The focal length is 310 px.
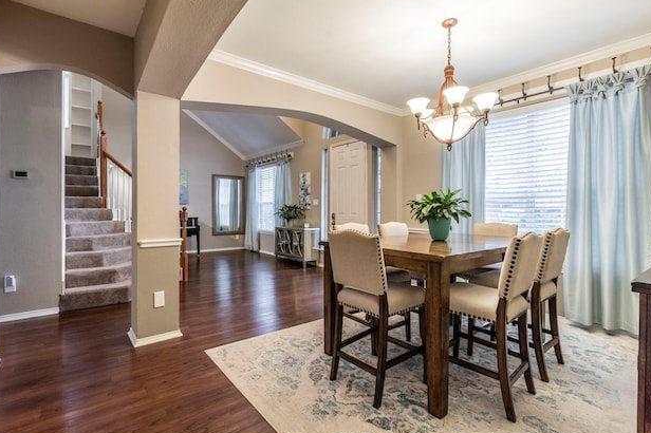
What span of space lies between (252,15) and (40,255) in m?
3.15

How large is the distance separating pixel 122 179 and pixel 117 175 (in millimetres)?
84

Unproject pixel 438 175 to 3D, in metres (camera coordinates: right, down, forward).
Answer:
(1.49, -0.54, 4.09)

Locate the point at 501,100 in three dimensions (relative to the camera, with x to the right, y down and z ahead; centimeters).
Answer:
(199, -131, 350)

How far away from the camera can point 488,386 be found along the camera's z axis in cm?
196

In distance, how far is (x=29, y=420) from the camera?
1.61 meters

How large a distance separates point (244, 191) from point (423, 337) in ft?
23.3

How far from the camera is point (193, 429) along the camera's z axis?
5.12ft

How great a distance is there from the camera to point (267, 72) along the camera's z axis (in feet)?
10.4

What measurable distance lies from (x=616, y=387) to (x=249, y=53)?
3.74 m

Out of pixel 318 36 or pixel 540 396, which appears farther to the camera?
pixel 318 36

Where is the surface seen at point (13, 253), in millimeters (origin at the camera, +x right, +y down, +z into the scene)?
(-3060, 368, 3027)

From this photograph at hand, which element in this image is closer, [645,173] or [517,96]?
[645,173]

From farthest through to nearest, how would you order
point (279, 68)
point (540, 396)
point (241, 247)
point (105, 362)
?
point (241, 247) → point (279, 68) → point (105, 362) → point (540, 396)

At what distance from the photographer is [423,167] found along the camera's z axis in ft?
14.0

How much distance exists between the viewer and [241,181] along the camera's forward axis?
8.48 meters

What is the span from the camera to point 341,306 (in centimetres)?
204

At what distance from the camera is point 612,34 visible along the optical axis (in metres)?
2.63

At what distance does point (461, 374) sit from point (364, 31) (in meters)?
2.70

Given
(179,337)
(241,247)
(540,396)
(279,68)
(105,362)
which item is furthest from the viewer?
(241,247)

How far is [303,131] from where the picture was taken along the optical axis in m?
6.37

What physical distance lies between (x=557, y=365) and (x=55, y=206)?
187 inches

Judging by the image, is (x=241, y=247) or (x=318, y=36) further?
(x=241, y=247)
